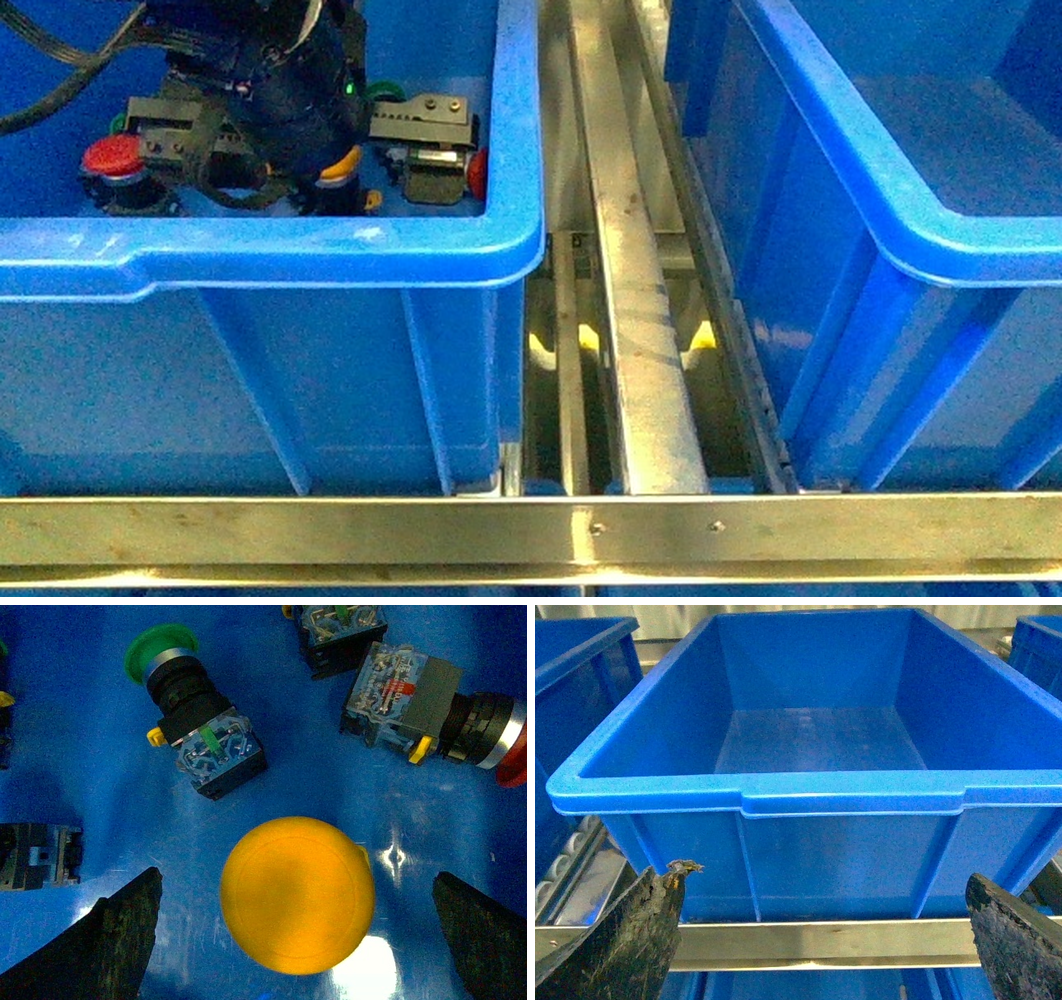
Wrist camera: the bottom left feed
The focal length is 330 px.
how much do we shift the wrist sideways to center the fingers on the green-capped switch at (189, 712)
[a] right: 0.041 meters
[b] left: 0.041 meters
b

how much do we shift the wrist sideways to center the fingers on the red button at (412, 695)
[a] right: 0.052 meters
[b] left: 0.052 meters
a

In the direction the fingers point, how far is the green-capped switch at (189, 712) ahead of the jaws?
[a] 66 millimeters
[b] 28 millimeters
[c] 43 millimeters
a

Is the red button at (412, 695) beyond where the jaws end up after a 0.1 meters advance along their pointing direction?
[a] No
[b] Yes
a

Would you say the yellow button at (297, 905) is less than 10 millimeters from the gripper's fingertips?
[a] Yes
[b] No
b

